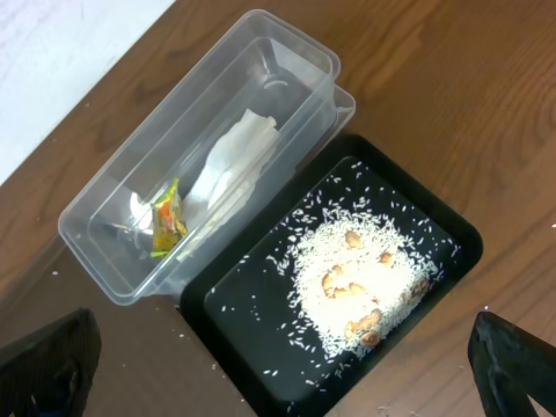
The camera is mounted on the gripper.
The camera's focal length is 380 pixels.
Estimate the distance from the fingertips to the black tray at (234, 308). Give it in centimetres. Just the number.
34.2
